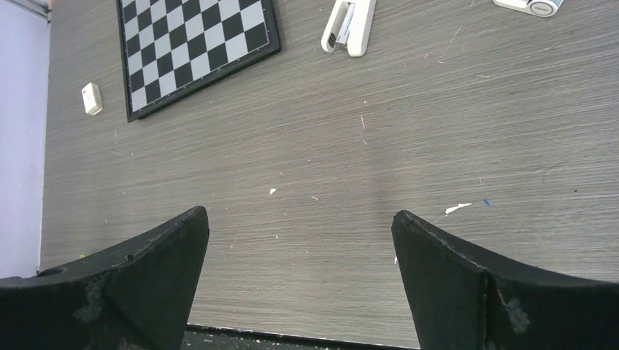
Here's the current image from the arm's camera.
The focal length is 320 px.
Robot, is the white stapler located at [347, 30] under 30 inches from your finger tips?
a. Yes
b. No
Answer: a. Yes
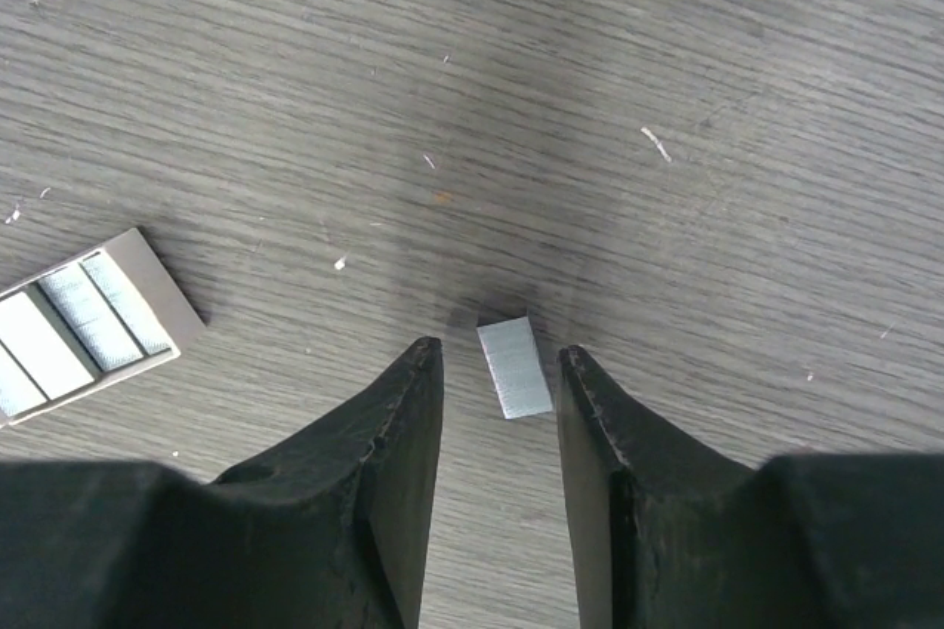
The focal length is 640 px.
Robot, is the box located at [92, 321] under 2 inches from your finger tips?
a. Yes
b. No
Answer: b. No
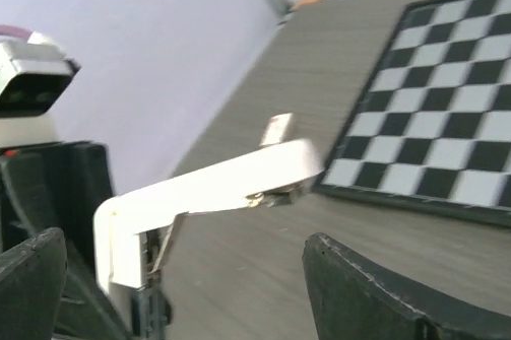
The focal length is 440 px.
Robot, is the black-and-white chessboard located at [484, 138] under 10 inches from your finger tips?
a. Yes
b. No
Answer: b. No
